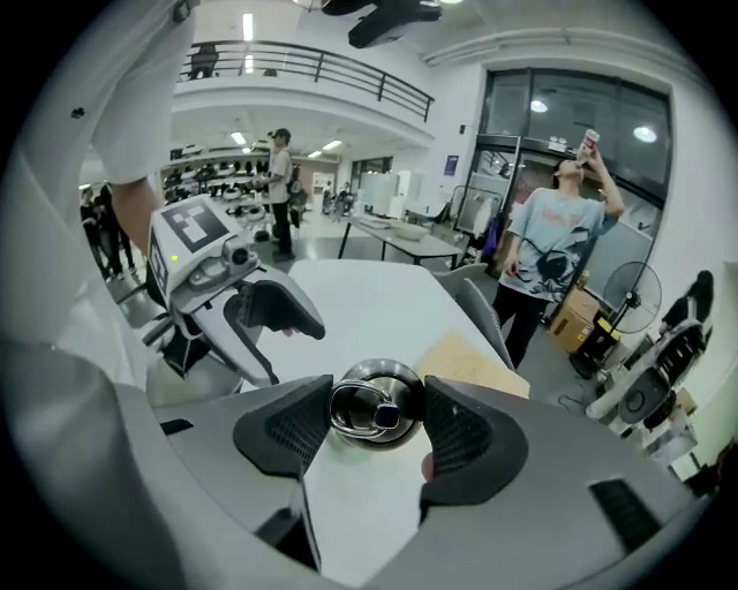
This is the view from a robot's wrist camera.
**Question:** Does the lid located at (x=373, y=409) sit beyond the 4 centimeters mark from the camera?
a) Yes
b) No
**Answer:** a)

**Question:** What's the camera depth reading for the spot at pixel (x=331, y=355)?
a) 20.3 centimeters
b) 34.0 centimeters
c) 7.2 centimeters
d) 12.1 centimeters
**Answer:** b)

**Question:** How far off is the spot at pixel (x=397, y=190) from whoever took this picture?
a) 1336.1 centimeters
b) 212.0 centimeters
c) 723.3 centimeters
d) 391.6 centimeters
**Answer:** d)

